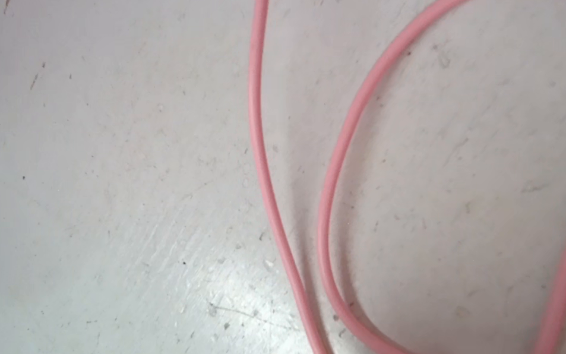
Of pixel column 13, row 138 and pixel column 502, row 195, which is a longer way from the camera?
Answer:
pixel column 13, row 138
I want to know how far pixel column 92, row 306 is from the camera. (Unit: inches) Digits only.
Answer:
7.3
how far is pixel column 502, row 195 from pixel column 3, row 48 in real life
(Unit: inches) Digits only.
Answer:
10.7
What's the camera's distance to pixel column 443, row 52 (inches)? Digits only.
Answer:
4.9
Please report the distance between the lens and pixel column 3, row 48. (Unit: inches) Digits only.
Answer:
9.4
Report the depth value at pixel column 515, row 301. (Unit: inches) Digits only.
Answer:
4.3
